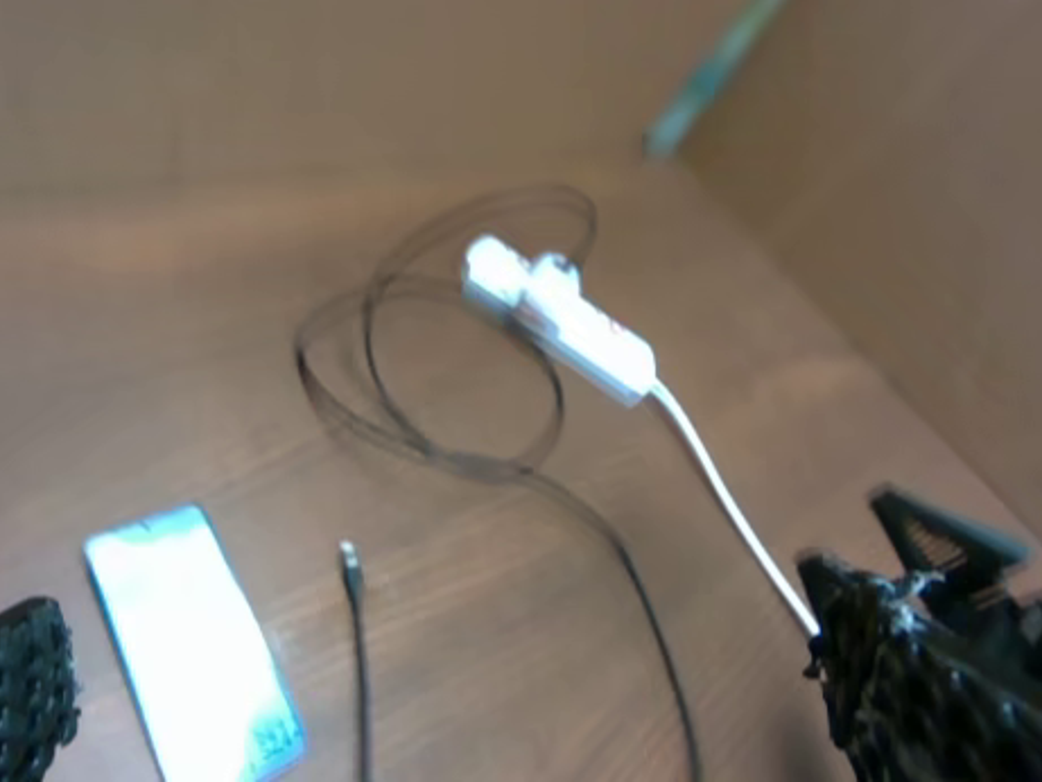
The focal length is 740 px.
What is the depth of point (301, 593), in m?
0.476
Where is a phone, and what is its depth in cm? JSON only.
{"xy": [215, 710], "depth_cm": 41.0}
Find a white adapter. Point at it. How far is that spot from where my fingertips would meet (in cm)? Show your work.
Where the fingertips would meet: at (419, 636), depth ≈ 9.5 cm
White adapter: at (527, 292), depth ≈ 67.0 cm
Ahead = object depth - fingertip depth = 67.0 - 9.5 = 57.5 cm
Right of the fingertips ≈ 9.2 cm
Down from the fingertips ≈ -11.0 cm
Total distance = √(ahead² + right² + down²) = √(57.5² + 9.2² + (-11.0)²) = 59.3 cm
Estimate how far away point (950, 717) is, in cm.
7.3
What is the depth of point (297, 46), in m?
0.598
